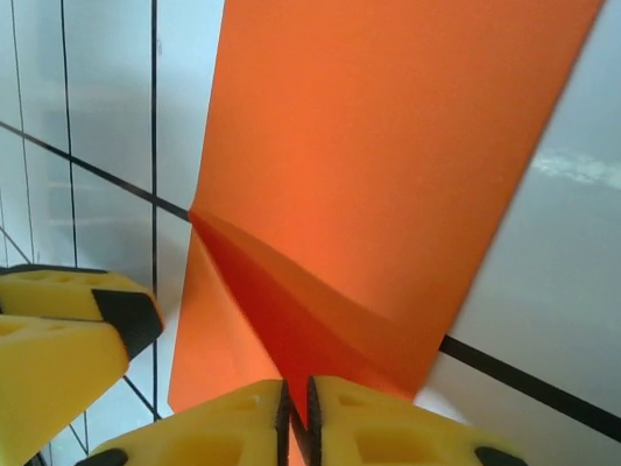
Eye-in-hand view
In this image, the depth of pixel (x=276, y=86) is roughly 118 millimetres.
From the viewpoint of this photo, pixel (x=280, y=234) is 125 millimetres away.
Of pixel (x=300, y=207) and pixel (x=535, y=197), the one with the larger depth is pixel (x=300, y=207).
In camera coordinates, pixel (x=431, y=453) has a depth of 64 millimetres.
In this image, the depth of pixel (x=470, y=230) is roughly 86 millimetres.
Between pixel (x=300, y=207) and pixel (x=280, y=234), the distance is 11 millimetres.
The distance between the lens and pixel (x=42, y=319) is 124 millimetres.
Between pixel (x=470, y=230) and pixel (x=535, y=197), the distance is 13 millimetres.
